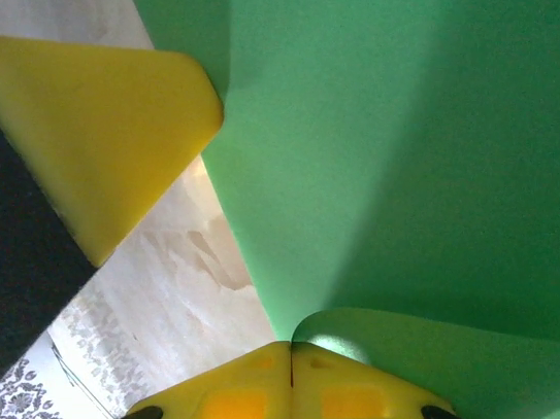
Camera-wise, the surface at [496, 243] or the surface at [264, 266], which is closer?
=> the surface at [496, 243]
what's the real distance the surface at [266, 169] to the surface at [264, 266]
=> about 30 mm
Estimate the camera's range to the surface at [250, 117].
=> about 90 mm
